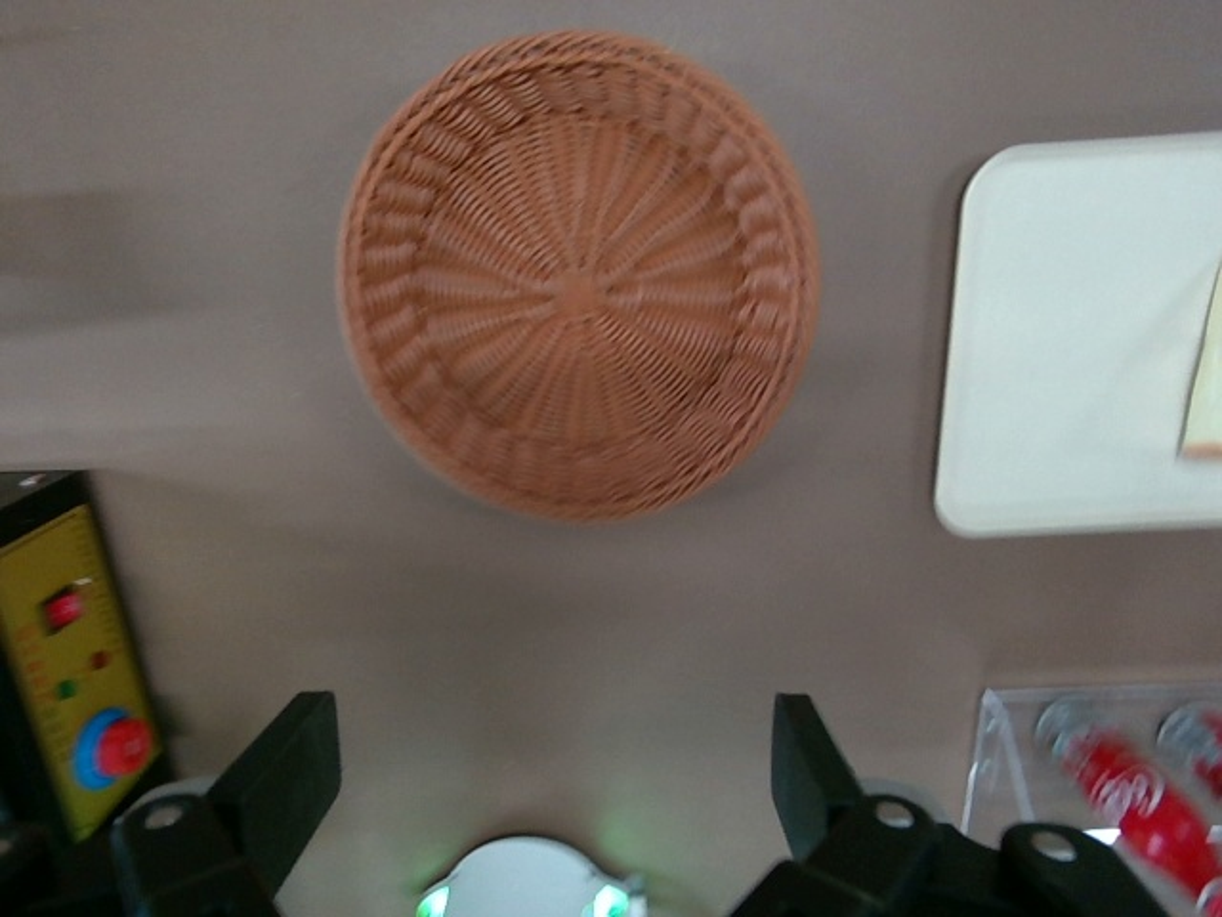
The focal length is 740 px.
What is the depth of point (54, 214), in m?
0.492
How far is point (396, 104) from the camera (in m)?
0.465
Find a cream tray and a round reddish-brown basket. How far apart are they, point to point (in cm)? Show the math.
Cream tray: at (1068, 344), depth: about 50.8 cm
Round reddish-brown basket: at (579, 297), depth: about 49.3 cm
Gap across the image: about 33.8 cm
Depth gap = 50.8 - 49.3 = 1.5 cm
Distance = sqrt(gap across the image^2 + depth gap^2) = sqrt(33.8^2 + 1.5^2) = 33.8 cm
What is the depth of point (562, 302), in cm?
49.5
